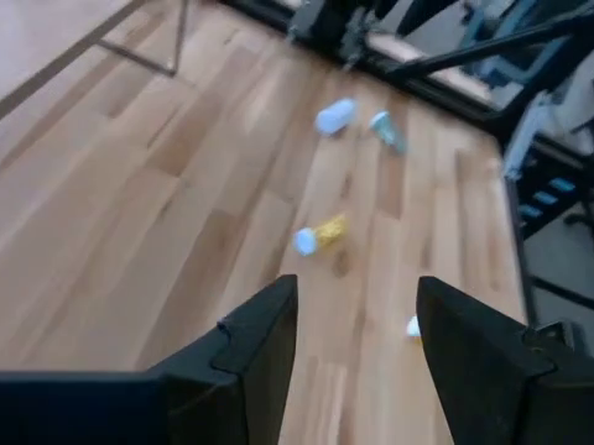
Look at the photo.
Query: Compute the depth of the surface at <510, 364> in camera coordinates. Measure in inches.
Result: Approximately 2.4 inches
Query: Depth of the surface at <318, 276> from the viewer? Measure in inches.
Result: Approximately 16.5 inches
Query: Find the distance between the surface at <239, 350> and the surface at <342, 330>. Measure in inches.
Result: Approximately 13.4 inches
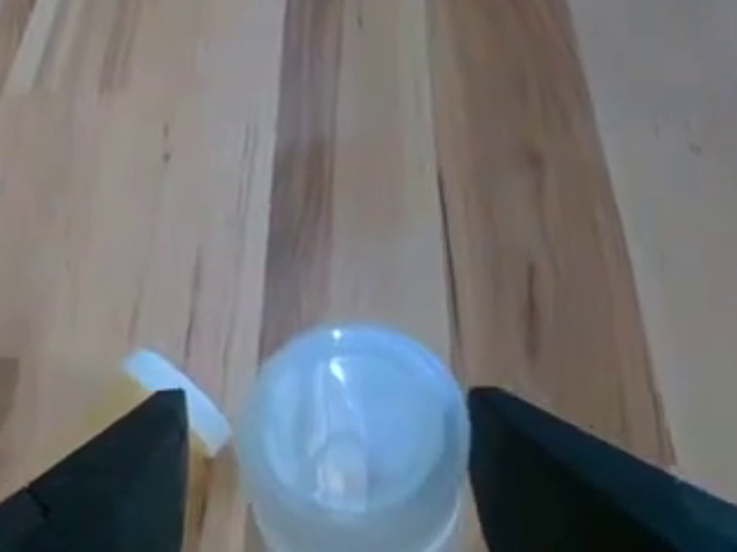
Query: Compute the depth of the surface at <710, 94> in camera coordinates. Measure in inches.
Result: Approximately 8.9 inches
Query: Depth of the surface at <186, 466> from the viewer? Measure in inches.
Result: Approximately 3.8 inches
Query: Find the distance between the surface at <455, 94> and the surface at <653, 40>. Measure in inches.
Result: Approximately 2.5 inches
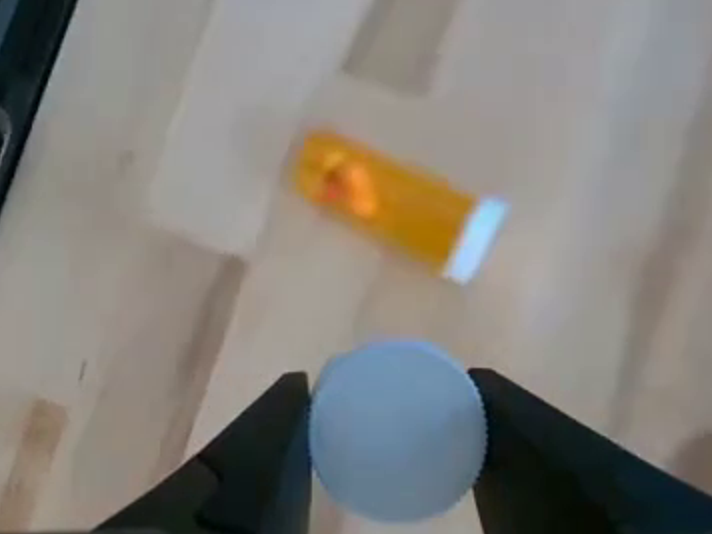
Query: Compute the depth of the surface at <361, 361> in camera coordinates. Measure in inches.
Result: Approximately 3.6 inches
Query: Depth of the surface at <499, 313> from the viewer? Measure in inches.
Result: Approximately 8.2 inches
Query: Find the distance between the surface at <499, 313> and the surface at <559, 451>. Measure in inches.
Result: Approximately 5.3 inches
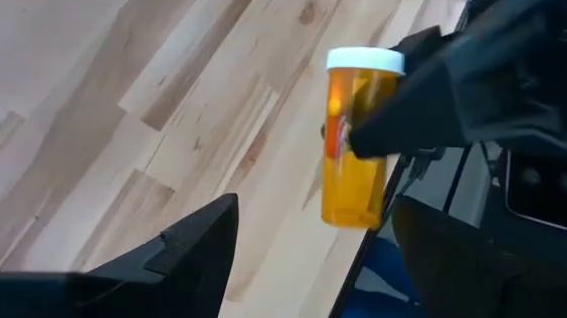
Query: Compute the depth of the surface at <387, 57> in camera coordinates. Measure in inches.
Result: Approximately 4.5 inches
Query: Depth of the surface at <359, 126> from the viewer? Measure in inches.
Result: Approximately 4.5 inches
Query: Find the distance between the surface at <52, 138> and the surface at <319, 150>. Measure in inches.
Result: Approximately 11.0 inches
